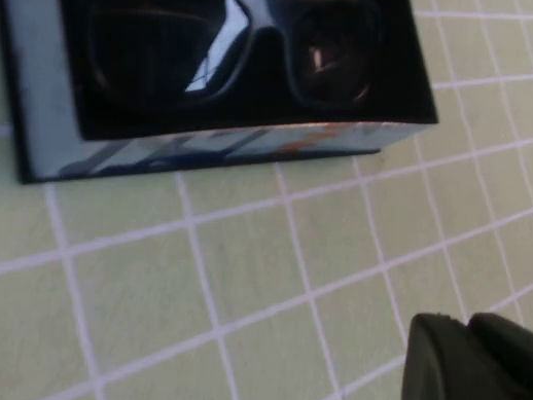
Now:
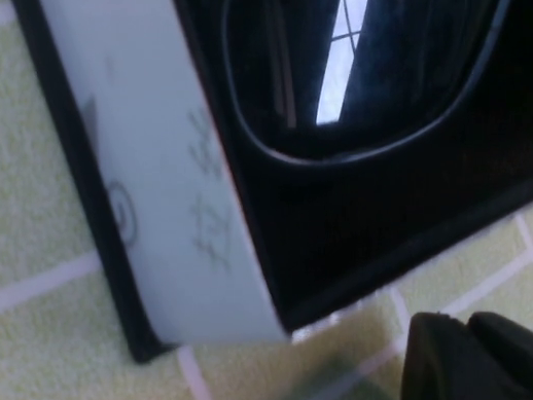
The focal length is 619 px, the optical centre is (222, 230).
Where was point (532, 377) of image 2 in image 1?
on the gripper
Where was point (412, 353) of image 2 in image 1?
on the gripper
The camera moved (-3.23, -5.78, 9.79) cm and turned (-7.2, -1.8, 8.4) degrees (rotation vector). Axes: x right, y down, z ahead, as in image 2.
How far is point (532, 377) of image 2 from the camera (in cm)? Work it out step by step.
Same point in image 1: it moves with the camera, so can't triangulate
Estimated depth: about 8.9 cm
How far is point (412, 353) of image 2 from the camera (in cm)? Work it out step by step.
Same point in image 1: it moves with the camera, so can't triangulate
Estimated depth: about 11.2 cm
